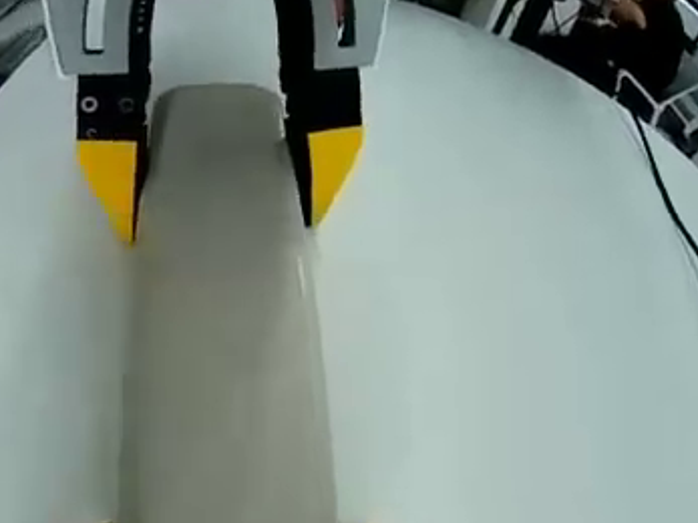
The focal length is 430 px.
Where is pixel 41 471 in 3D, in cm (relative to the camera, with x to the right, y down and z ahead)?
(-9.6, 6.6, 9.7)

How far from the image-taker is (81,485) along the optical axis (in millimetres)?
100

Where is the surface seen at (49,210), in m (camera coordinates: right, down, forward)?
(-0.128, -0.028, 0.152)

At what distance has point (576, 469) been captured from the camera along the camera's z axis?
158 millimetres

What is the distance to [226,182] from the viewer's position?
5.34 inches

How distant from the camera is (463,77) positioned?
32.1cm

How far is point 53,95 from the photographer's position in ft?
0.645

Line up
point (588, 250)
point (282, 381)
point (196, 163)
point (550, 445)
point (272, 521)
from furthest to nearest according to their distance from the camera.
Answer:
point (588, 250)
point (550, 445)
point (196, 163)
point (282, 381)
point (272, 521)

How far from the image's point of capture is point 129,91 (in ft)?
0.381

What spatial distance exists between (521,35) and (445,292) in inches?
21.90

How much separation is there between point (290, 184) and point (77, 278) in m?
0.089

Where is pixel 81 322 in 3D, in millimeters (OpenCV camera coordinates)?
(-95, 20, 130)

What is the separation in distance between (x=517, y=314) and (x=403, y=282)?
62 millimetres

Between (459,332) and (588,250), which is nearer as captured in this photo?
(459,332)

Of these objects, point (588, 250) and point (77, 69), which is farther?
point (588, 250)

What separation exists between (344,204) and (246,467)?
13.2 cm

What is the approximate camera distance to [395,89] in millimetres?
273

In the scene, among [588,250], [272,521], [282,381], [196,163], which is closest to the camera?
[272,521]

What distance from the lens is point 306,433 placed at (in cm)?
9.9

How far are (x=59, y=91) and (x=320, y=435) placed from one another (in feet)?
0.795

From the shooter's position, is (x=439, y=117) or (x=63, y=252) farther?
(x=439, y=117)

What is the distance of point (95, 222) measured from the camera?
155 millimetres

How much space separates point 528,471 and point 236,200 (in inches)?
6.04
